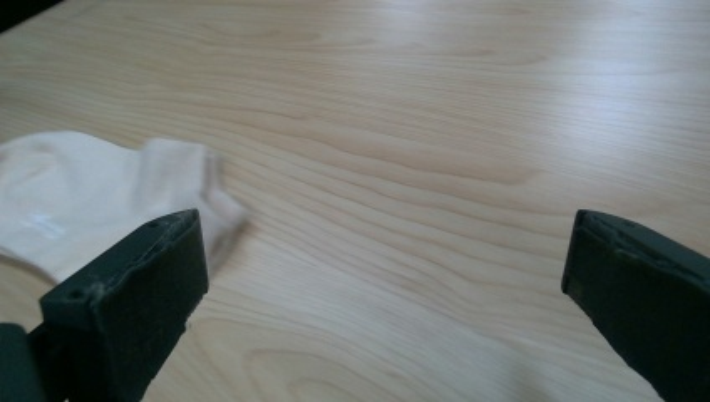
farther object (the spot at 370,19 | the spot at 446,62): The spot at 370,19.
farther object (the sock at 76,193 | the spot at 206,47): The spot at 206,47.
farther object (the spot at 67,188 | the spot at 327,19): The spot at 327,19.
